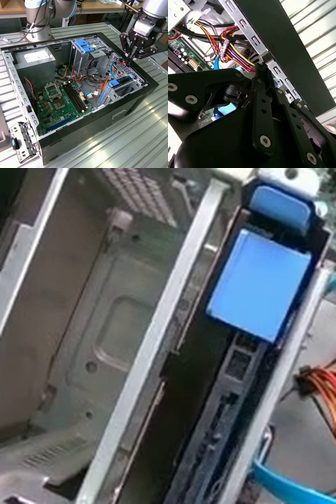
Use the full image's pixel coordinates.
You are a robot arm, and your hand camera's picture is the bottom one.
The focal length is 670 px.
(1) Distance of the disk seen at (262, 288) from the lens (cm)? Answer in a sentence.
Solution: The depth of the disk seen at (262, 288) is 18.9 centimetres.
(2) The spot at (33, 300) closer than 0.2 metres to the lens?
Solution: no
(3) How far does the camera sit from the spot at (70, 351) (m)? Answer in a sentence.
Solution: The spot at (70, 351) has a depth from the camera of 0.352 metres.
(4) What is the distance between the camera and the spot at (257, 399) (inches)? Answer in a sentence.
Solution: Relative to the camera, the spot at (257, 399) sits at a depth of 7.8 inches.
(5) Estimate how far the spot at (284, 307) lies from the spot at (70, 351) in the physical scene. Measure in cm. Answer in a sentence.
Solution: The direct distance between the spot at (70, 351) and the spot at (284, 307) works out to 18.4 centimetres.
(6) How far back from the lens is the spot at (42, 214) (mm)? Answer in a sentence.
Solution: The range from the camera to the spot at (42, 214) is 187 millimetres.
